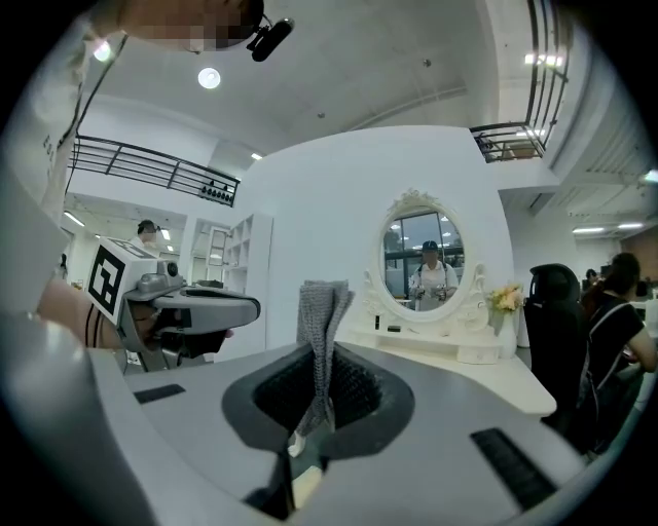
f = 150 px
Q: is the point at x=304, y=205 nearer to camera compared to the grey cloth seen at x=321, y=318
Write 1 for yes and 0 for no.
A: 0
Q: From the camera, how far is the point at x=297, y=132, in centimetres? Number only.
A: 420
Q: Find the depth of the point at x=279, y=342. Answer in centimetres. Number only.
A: 142
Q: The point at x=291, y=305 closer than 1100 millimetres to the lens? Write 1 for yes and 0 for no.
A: 0
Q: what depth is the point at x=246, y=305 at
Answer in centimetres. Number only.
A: 14
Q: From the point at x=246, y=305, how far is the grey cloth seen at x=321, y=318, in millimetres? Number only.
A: 85
